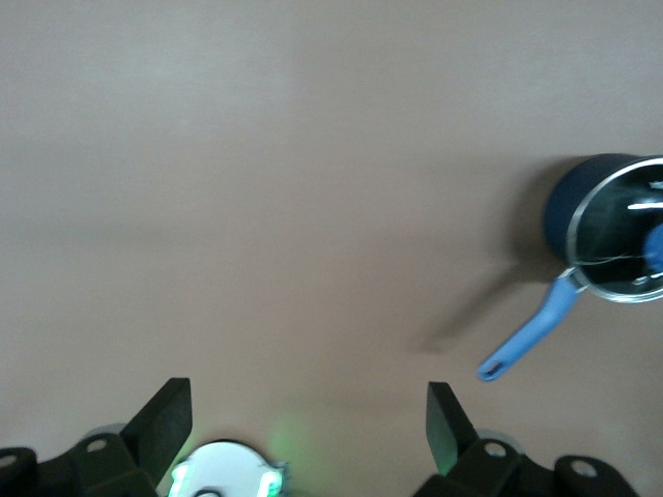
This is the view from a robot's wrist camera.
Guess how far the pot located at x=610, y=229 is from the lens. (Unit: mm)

roughly 524 mm

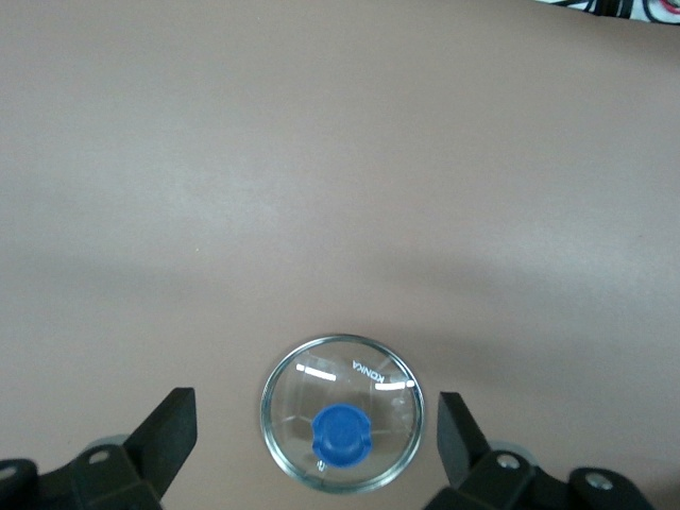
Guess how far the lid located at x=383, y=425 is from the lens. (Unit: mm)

roughly 438 mm

